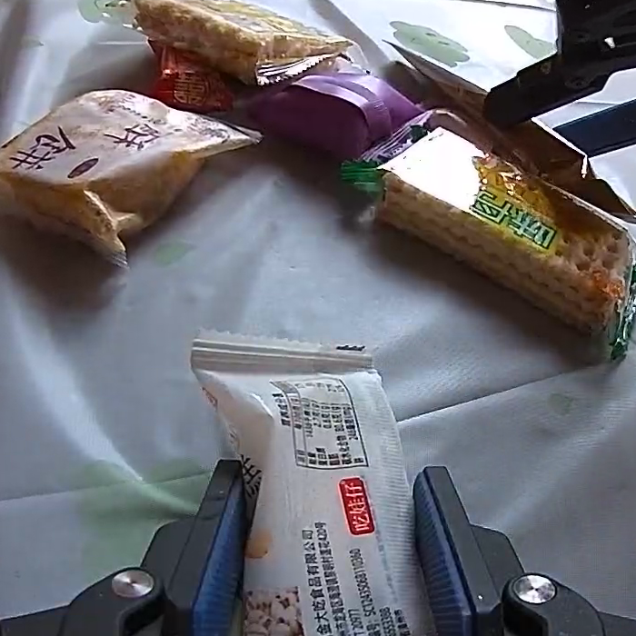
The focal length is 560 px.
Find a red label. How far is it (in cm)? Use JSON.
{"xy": [358, 508], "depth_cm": 10.3}
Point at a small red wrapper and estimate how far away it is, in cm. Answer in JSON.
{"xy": [191, 91], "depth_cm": 22.2}
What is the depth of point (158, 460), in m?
0.126
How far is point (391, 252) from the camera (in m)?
0.184
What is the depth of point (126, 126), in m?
0.178
